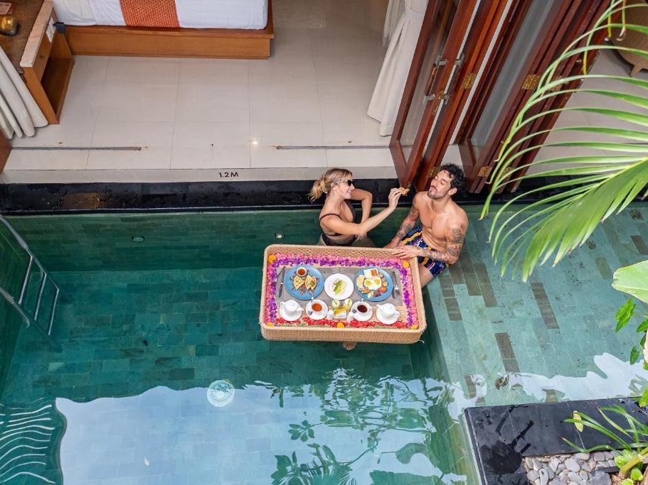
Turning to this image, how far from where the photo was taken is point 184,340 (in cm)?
402

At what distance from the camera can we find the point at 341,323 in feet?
10.7

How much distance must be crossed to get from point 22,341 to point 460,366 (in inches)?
131

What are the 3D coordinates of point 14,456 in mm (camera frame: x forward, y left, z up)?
(3403, 2123, -1469)

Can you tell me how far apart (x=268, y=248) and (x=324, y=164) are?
1.32m

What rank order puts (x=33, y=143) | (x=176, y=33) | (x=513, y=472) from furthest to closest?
1. (x=176, y=33)
2. (x=33, y=143)
3. (x=513, y=472)

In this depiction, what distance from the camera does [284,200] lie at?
163 inches

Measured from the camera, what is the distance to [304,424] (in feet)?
12.1

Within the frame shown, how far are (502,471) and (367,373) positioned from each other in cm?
124

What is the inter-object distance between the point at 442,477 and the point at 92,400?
8.50 feet

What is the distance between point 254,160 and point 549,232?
336 centimetres

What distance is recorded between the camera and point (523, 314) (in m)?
3.81

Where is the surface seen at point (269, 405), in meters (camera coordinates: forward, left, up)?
(3.76, 0.41, -1.23)

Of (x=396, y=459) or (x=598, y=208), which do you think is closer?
(x=598, y=208)

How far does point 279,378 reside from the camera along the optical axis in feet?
12.8

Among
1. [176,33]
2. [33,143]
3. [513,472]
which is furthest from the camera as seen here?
[176,33]

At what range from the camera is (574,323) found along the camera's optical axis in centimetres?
379

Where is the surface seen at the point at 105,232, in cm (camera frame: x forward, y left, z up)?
(404, 178, 8)

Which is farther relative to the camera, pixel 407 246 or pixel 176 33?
pixel 176 33

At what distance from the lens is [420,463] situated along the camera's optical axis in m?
3.57

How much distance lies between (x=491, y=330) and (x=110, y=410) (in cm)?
288

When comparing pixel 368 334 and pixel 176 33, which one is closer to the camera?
pixel 368 334

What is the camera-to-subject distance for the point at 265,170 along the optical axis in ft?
14.3
